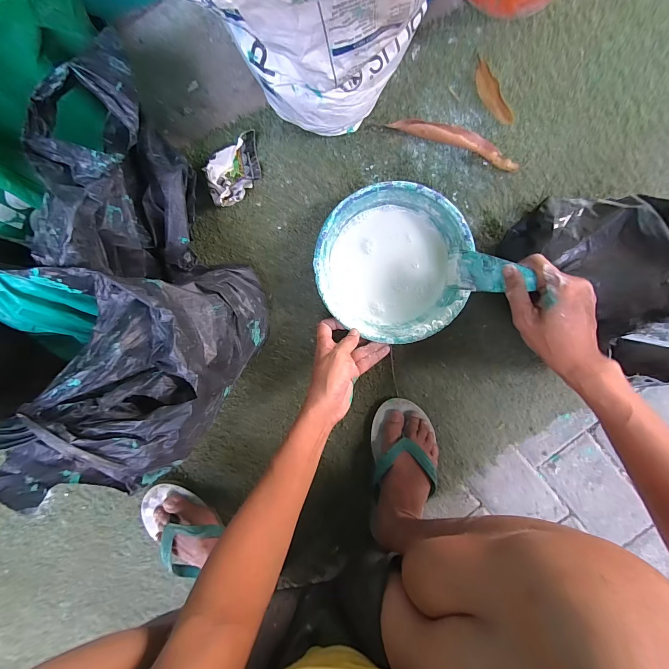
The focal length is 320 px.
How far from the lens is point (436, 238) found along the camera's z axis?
44.0 cm

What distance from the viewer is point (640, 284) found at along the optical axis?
0.321 m

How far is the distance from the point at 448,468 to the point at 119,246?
0.538m

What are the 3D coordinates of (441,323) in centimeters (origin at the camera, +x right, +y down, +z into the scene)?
(13.9, -1.4, 42.1)

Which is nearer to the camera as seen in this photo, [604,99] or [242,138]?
[242,138]

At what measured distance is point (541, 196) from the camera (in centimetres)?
46.4

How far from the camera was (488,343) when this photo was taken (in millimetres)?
496

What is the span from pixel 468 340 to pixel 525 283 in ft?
0.572

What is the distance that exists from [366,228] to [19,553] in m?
0.751

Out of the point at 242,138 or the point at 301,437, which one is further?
the point at 242,138

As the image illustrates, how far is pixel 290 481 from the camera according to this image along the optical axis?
1.097 ft

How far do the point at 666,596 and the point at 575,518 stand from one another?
1.657 feet

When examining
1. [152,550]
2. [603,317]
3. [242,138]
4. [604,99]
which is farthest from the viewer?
[152,550]

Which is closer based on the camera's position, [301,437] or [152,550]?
[301,437]

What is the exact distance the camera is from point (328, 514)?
0.525m

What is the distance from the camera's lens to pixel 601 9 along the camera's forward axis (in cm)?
43.6

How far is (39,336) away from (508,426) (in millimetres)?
678

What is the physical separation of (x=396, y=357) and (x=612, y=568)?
0.345 metres

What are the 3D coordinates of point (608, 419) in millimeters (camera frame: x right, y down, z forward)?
(255, 80, 302)

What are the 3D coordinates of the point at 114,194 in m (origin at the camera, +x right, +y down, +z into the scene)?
(-0.202, -0.129, 0.297)

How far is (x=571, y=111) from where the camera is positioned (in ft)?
1.492

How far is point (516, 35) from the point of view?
1.454ft

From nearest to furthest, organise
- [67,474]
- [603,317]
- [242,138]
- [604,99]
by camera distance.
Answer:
[67,474], [603,317], [242,138], [604,99]
